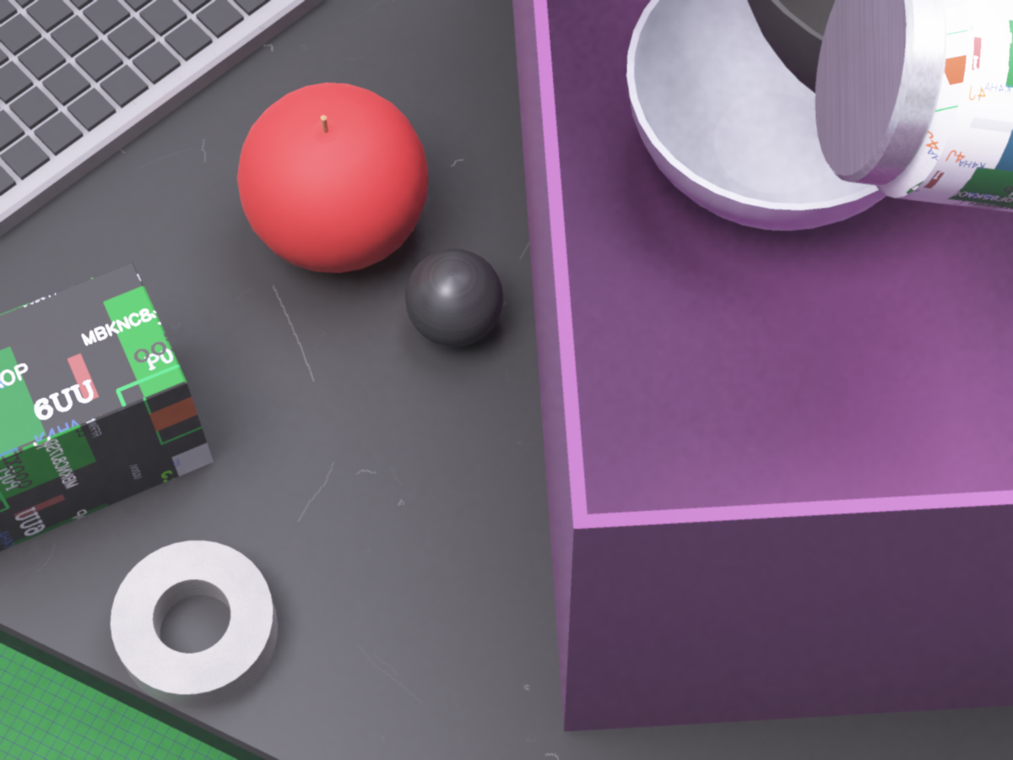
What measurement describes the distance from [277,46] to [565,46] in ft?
0.449

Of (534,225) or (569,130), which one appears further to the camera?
(569,130)

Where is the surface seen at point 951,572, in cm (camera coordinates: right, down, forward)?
(15.1, 6.5, 71.7)

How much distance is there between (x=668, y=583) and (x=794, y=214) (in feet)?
0.789

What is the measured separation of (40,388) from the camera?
2.758 ft

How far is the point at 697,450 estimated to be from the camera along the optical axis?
910mm

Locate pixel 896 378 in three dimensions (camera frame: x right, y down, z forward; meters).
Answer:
(0.170, -0.001, 0.923)

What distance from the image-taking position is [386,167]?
0.897 metres

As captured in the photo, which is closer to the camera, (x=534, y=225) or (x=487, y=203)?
(x=534, y=225)

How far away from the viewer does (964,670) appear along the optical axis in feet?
2.674

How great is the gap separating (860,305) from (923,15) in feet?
0.800

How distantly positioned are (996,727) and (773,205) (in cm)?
23.3

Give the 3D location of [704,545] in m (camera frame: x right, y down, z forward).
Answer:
(0.064, 0.053, 0.680)

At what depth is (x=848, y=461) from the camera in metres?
0.907

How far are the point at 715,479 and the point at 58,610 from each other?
28.2 cm

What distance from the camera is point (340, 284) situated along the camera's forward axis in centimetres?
95.0

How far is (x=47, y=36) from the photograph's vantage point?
39.13 inches

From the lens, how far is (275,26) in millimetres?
1002

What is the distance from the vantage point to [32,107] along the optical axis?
0.973 m

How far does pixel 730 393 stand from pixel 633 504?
0.068 metres
